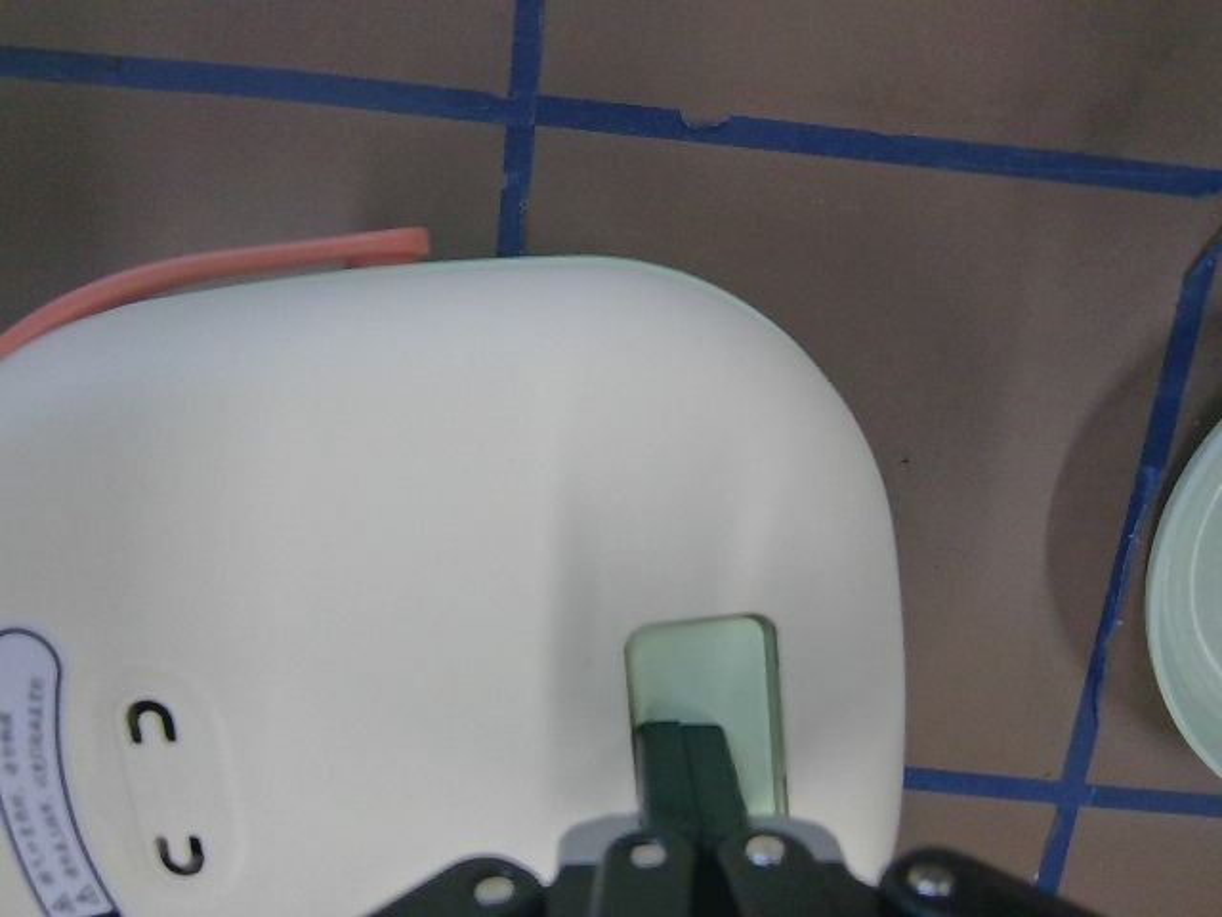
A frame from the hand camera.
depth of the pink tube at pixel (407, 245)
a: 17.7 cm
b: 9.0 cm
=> a: 17.7 cm
